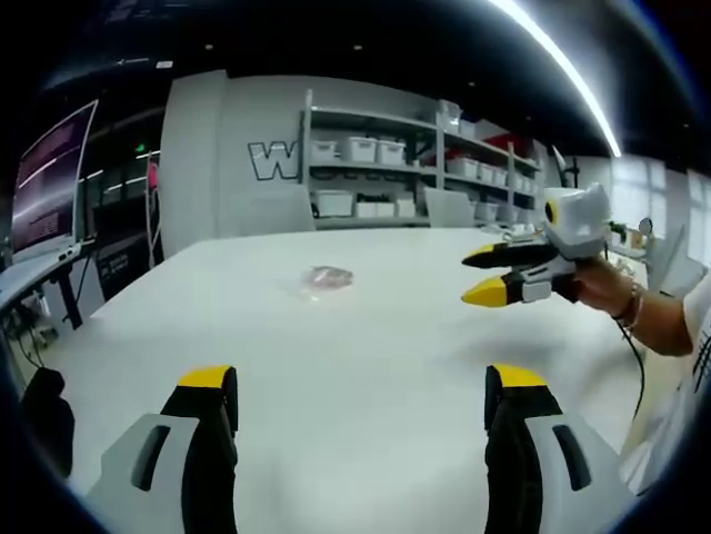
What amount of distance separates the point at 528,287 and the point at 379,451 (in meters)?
0.212

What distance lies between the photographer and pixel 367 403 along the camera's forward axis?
18.2 centimetres

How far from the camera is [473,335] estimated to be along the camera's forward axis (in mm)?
278

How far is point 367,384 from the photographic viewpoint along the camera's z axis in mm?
207

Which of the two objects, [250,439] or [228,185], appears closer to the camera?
[250,439]

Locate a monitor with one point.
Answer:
(50, 184)

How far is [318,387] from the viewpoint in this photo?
7.90 inches

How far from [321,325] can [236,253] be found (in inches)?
24.15

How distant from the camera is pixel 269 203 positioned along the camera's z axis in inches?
56.71

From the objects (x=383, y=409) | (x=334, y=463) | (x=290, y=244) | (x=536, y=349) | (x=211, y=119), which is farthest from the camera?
(x=211, y=119)

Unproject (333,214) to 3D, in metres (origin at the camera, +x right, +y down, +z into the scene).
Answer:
(-0.307, -0.619, 2.598)

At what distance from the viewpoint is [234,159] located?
7.558 ft

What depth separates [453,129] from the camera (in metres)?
2.590

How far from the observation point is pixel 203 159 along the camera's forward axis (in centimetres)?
206.5

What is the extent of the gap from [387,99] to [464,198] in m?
2.224

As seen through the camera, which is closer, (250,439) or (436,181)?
(250,439)

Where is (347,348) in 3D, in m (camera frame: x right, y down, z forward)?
(-0.016, 0.093, 0.265)

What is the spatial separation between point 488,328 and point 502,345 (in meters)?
0.043
